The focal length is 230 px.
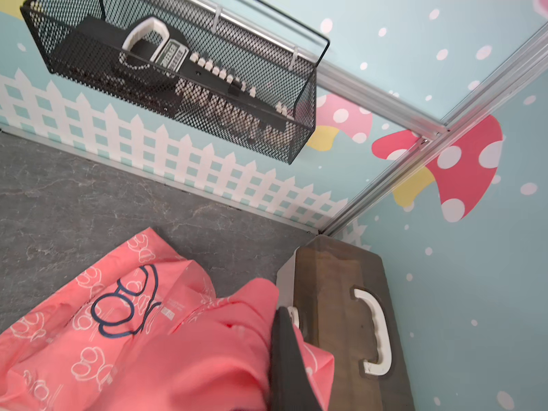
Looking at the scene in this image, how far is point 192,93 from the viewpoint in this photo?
1.095 ft

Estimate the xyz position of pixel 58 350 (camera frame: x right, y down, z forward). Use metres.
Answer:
(-0.325, 0.204, 0.334)

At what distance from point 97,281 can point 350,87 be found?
23.85 inches

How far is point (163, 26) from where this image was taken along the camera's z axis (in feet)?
1.109

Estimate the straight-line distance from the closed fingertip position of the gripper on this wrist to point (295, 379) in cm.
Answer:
3.4

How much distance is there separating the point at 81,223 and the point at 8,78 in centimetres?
33.3

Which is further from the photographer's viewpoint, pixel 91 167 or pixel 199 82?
pixel 91 167

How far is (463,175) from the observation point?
472mm

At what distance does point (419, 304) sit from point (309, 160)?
1.269 feet

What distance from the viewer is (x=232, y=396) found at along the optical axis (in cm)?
5.9

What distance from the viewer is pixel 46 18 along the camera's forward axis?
233 millimetres

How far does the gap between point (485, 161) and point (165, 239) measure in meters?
0.695

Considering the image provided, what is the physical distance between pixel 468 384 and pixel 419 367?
0.080m

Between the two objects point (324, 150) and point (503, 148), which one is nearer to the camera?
point (503, 148)

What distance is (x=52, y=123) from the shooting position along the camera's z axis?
548 mm

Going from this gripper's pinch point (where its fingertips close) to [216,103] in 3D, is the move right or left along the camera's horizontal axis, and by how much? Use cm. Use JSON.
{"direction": "left", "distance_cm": 8.5}

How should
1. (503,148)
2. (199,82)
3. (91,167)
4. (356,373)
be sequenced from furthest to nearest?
1. (91,167)
2. (503,148)
3. (356,373)
4. (199,82)

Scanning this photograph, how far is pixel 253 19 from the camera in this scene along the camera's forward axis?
0.385 meters

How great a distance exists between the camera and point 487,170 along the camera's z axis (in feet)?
1.425

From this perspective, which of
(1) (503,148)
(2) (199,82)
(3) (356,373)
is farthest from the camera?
(1) (503,148)

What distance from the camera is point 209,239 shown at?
2.050 feet

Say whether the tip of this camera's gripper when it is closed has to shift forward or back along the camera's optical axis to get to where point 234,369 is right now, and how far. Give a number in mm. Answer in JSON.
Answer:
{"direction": "back", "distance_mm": 33}

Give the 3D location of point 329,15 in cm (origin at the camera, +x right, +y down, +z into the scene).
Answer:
(9.2, -29.9, 38.5)

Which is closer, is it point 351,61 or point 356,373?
point 356,373

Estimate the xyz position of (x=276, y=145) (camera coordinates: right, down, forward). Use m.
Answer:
(0.003, -0.091, 0.369)

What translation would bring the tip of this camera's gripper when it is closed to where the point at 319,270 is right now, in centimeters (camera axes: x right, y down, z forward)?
(9.2, 7.0, 36.7)

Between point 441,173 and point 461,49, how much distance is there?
21.9 centimetres
